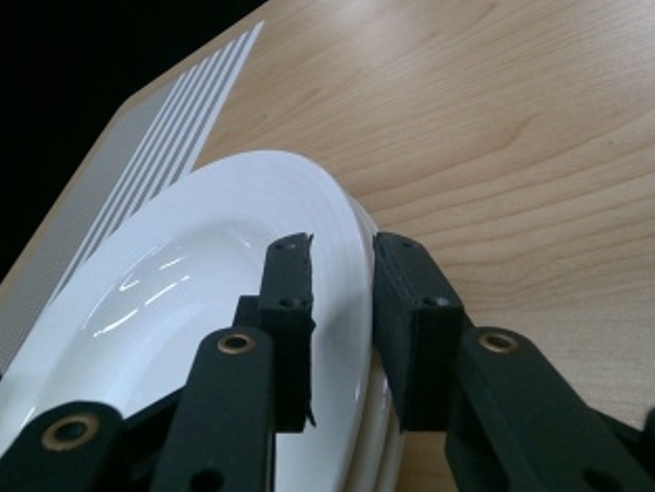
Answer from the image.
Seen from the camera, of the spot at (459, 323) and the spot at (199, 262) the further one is the spot at (199, 262).
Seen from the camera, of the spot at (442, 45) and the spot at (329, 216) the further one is the spot at (442, 45).
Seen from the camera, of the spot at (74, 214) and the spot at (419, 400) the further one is the spot at (74, 214).
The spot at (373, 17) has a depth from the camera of 321 mm.
